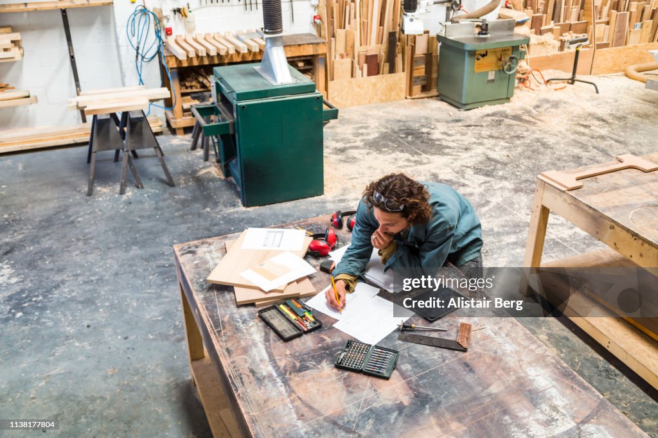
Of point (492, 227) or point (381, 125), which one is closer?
point (492, 227)

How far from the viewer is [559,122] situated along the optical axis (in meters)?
5.55

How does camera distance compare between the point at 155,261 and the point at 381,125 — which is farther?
the point at 381,125

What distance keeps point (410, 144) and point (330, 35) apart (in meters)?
1.64

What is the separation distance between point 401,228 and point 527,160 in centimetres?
304

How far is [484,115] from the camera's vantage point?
19.1 feet

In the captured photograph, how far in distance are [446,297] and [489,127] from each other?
3910mm

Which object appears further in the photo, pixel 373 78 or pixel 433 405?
pixel 373 78

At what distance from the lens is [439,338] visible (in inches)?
69.3

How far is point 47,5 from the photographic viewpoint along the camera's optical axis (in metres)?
4.65

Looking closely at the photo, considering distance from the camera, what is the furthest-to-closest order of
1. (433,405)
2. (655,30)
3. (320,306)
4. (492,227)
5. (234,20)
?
(655,30)
(234,20)
(492,227)
(320,306)
(433,405)

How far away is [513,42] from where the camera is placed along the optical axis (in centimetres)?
570

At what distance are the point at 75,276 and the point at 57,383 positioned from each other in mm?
914

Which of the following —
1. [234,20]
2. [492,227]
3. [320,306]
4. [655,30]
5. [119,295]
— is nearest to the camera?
[320,306]

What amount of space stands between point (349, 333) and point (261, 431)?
46 cm

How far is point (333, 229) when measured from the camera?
2.41m

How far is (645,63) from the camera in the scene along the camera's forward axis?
22.9 feet

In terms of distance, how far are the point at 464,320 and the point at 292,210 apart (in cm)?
227

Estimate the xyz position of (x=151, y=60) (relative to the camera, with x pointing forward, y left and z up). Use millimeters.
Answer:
(5230, 1621, 1445)

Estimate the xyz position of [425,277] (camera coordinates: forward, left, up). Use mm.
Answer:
(2059, -345, -211)

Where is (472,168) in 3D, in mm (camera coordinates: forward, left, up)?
(4586, -1148, 403)

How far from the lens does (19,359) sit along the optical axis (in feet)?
8.61

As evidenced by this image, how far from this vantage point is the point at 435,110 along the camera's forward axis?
6.02 metres
